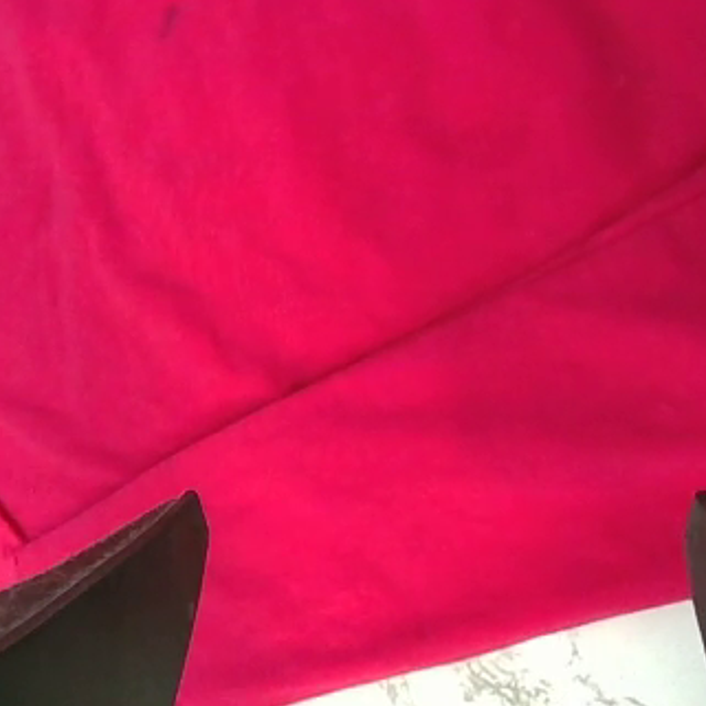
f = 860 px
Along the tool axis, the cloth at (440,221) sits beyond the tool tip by 11.5 cm.
